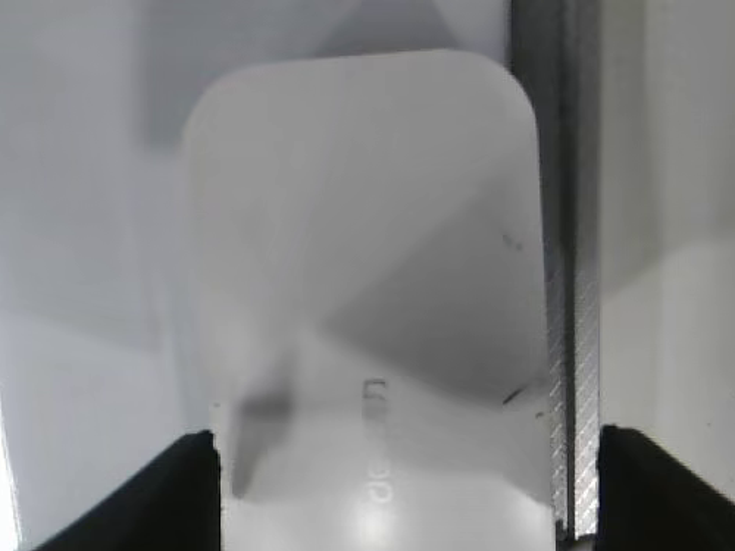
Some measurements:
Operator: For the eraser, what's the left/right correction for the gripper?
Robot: Left: 4 mm
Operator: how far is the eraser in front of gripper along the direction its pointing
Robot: 10 mm
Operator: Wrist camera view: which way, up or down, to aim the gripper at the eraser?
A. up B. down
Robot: A
